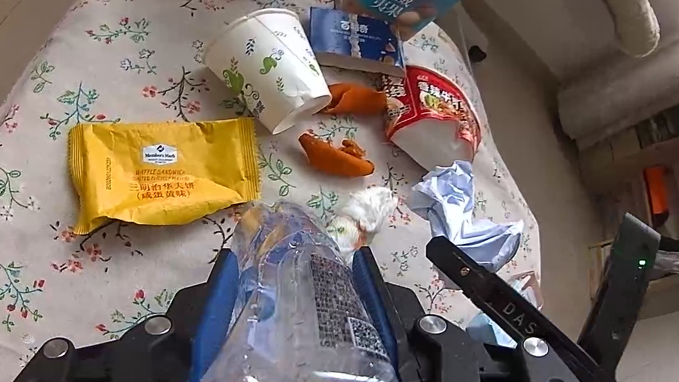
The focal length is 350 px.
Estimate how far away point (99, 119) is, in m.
0.218
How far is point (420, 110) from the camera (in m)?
0.303
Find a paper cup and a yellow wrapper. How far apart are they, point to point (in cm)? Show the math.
Paper cup: pixel (262, 55), depth ~ 23.8 cm
Yellow wrapper: pixel (145, 173), depth ~ 20.9 cm
Offset in the image plane ~ 11.0 cm
Depth offset = 23.8 - 20.9 = 2.9 cm
Total distance = sqrt(offset in the image plane**2 + depth offset**2) = sqrt(11.0**2 + 2.9**2) = 11.4 cm
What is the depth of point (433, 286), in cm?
30.5
